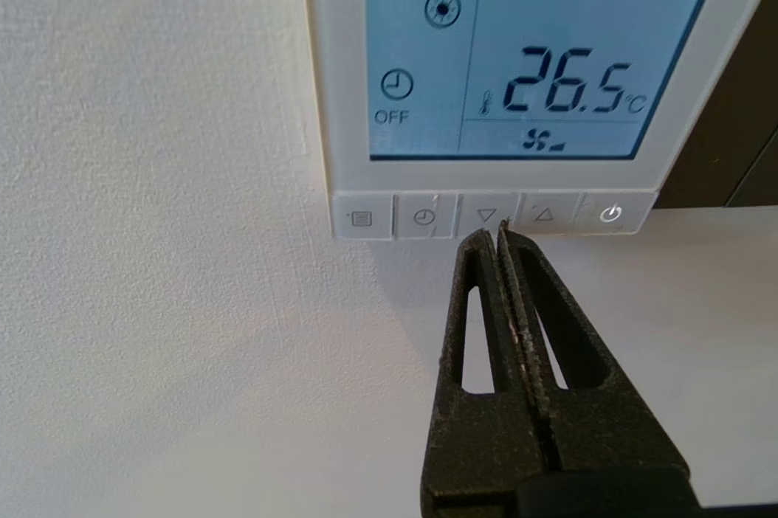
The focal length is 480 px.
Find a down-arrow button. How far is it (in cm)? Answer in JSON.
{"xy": [486, 215], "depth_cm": 11.6}
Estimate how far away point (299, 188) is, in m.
0.132
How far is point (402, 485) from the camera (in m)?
0.284
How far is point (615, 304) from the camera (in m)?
0.186
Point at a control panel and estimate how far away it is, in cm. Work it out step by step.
Location: (503, 174)
Opposite edges: (319, 120), (697, 120)
Apparent size = 697 - 319 = 378 px
Actual size ≈ 8.0 cm
Distance from the camera = focal length · actual size / apparent size = 480 · 8.0 / 378 = 10.2 cm
